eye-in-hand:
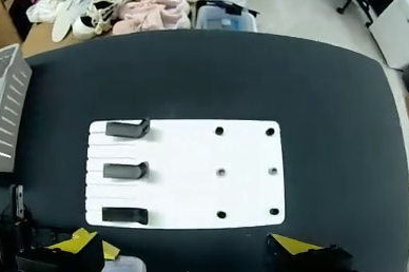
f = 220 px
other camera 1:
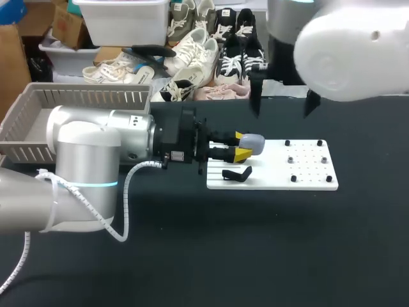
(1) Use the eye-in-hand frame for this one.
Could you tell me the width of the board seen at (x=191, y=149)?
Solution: about 0.161 m
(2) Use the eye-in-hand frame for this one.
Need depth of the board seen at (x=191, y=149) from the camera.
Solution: about 0.323 m
